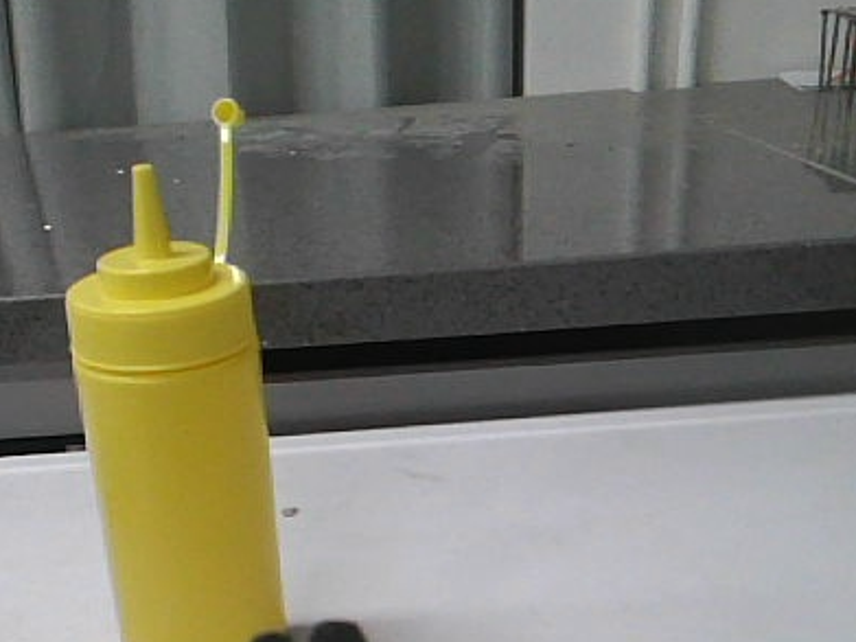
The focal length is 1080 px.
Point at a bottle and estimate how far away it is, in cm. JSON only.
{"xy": [167, 358], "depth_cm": 33.4}
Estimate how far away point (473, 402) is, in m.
0.62
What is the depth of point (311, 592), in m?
0.47
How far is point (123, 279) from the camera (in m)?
0.34
